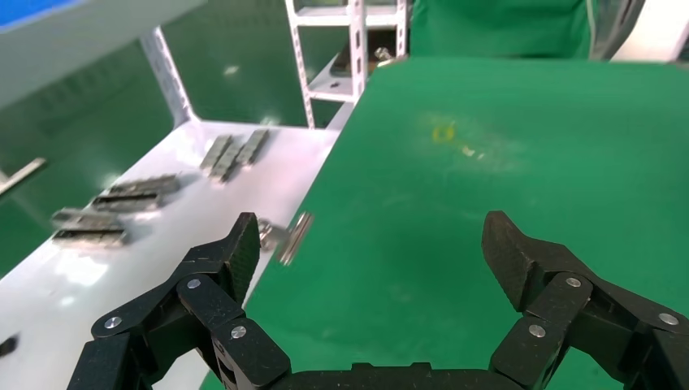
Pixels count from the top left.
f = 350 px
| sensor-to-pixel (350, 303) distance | 33cm |
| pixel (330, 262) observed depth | 36cm |
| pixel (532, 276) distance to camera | 12cm |
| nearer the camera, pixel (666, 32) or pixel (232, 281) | pixel (232, 281) |
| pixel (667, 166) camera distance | 43cm |
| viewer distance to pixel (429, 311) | 32cm |
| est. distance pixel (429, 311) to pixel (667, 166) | 36cm |
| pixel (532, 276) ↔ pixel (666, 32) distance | 174cm |
